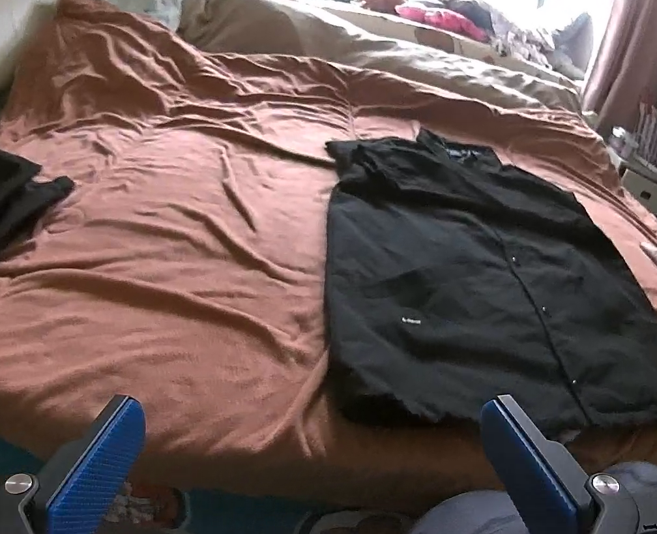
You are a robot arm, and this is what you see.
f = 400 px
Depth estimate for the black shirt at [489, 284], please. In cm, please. 42.7cm.
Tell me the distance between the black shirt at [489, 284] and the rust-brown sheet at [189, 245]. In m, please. 0.331m.
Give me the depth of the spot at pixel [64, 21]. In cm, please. 71.3cm.
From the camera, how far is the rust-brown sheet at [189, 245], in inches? 15.8in.
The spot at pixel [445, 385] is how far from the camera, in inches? 11.8in.
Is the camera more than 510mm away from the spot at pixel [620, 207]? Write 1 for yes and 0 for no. 1
